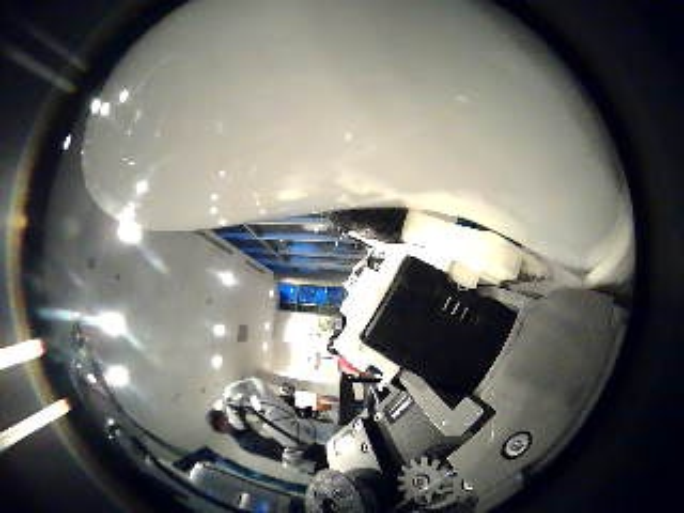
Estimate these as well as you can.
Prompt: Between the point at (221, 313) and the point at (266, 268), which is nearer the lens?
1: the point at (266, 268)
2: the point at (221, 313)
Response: 2

